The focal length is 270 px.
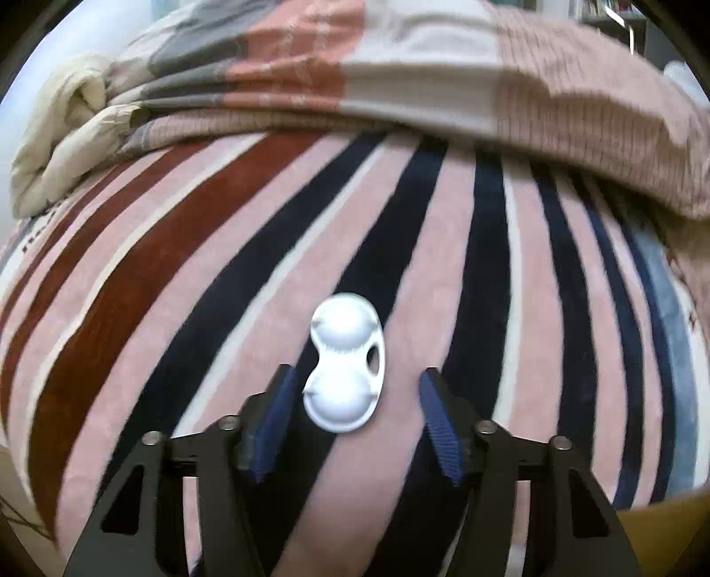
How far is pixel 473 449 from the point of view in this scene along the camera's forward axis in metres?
0.066

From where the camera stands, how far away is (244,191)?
206 mm

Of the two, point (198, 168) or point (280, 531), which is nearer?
point (280, 531)

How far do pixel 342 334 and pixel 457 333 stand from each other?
2.37 inches

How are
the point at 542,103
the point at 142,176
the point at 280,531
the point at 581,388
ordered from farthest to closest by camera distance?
the point at 142,176, the point at 542,103, the point at 581,388, the point at 280,531

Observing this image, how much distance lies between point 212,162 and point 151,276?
6.46 inches

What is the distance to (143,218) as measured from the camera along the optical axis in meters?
0.191

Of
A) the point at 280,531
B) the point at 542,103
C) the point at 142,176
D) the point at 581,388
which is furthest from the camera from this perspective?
the point at 142,176

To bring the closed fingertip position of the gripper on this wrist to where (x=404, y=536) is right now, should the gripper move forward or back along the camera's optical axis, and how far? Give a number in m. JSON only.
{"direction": "back", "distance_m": 0.049}

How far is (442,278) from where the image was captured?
0.154m

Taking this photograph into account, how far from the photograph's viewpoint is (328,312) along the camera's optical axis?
12.3 centimetres

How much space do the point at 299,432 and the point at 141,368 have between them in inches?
3.86

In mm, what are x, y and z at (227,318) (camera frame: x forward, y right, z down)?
(136, -68, 9)

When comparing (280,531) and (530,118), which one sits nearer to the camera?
(280,531)

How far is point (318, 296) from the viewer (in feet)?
0.477

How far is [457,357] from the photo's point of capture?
0.126m

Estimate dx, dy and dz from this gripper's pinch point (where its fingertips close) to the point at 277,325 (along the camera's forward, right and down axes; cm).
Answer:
(0.6, -4.0, -2.5)

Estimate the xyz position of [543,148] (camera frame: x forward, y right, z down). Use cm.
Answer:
(20.6, 20.3, -16.6)

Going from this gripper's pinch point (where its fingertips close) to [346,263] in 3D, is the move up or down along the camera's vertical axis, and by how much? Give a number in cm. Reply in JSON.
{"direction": "up", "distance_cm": 5.9}

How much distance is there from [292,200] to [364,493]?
0.641 ft

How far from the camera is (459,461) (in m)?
0.064

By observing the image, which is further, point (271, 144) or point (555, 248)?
point (271, 144)

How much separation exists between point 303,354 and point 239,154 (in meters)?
0.246

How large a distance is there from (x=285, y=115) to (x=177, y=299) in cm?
25.9

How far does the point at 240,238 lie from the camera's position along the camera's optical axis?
172mm

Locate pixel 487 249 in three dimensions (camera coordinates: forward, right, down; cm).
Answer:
(16.9, 9.1, -3.6)

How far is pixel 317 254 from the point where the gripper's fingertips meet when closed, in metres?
0.078
